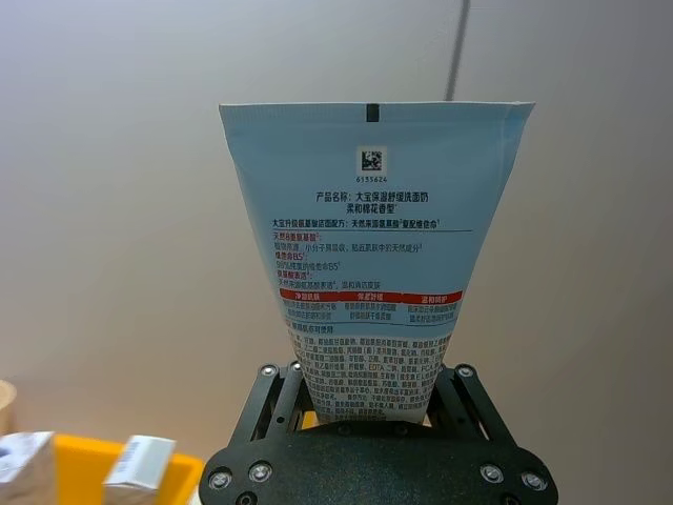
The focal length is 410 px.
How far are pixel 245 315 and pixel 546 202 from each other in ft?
1.077

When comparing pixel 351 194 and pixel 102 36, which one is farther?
pixel 102 36

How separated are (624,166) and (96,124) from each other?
1.745 feet

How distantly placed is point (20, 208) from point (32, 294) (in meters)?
0.090

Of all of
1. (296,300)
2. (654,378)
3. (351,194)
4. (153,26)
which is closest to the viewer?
(351,194)

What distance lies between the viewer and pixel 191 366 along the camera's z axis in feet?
1.434

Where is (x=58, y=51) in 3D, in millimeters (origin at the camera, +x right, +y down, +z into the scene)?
(-278, -200, 406)

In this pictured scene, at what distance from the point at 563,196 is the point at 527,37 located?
0.160 m

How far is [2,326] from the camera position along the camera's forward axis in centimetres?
43.6

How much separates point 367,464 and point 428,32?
1.335 feet

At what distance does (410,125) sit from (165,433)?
469mm

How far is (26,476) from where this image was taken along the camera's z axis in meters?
0.289

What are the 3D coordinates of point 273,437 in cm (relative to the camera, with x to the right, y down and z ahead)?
(-1.9, 5.4, 11.9)

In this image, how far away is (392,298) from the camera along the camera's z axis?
11.1 cm

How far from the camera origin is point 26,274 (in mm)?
429

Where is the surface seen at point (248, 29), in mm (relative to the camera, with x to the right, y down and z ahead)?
(-88, -219, 403)

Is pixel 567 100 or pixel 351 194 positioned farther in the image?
pixel 567 100

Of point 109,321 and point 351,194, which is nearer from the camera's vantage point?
point 351,194

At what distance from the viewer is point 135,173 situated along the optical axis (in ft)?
1.368

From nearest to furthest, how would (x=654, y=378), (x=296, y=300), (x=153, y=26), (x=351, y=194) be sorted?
(x=351, y=194) → (x=296, y=300) → (x=153, y=26) → (x=654, y=378)

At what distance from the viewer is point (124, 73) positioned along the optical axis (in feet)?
1.337

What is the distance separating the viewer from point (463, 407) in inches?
5.33

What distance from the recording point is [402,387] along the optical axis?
0.125 metres
